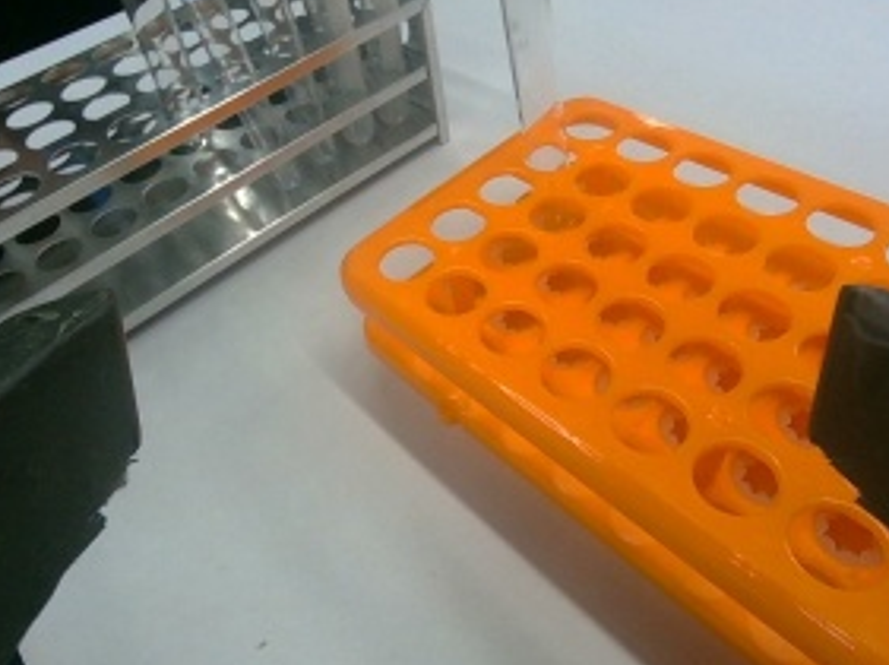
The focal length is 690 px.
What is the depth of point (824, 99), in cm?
31.7
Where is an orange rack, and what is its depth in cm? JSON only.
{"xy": [593, 292], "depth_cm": 19.9}
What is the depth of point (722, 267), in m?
0.192
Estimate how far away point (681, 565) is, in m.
0.159
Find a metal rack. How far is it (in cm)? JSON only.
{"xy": [58, 191], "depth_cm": 23.0}
